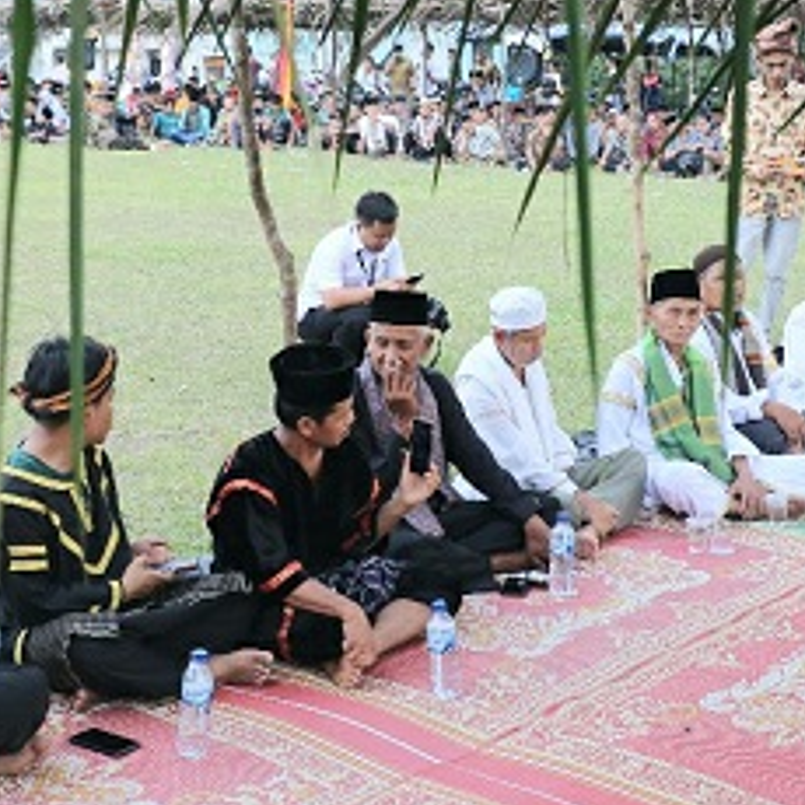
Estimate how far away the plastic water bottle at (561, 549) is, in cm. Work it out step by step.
Edge pixels: (564, 512), (562, 597)
Real size ~ 23.2 cm
Size in pixels = sqrt((564 - 562)**2 + (597 - 512)**2) = 85 px
Focal length ~ 1570 px
Distance from the camera = focal length * real size / size in pixels = 1570 * 23.2 / 85 = 428.5 cm
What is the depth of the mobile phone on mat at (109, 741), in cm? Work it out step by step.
Edge pixels: (72, 733), (137, 752)
Real size ~ 13.9 cm
Size in pixels = sqrt((137 - 72)**2 + (752 - 733)**2) = 68 px
Distance from the camera = focal length * real size / size in pixels = 1570 * 13.9 / 68 = 320.9 cm
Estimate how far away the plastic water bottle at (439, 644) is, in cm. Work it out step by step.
Edge pixels: (442, 601), (441, 700)
Real size ~ 22.6 cm
Size in pixels = sqrt((442 - 441)**2 + (700 - 601)**2) = 99 px
Distance from the camera = focal length * real size / size in pixels = 1570 * 22.6 / 99 = 358.4 cm
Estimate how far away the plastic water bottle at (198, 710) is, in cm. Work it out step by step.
Edge pixels: (201, 648), (190, 758)
Real size ~ 23.1 cm
Size in pixels = sqrt((201 - 190)**2 + (758 - 648)**2) = 111 px
Distance from the camera = focal length * real size / size in pixels = 1570 * 23.1 / 111 = 326.7 cm
